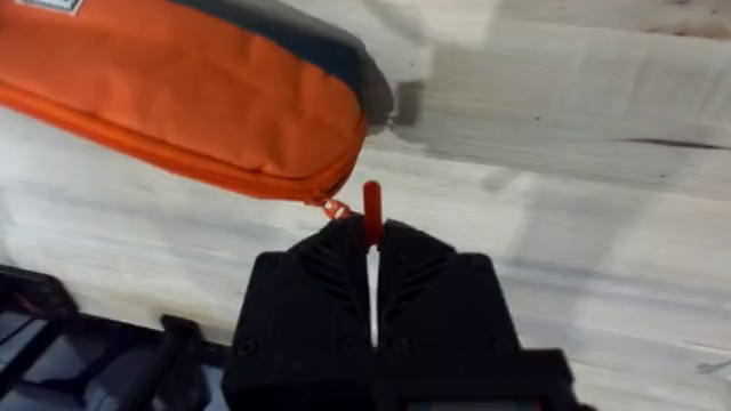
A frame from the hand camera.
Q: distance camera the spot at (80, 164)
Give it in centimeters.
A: 35.8 centimetres
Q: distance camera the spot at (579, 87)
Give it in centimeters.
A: 22.9 centimetres
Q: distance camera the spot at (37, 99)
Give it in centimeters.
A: 18.3 centimetres
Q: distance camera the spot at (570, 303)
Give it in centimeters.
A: 33.7 centimetres
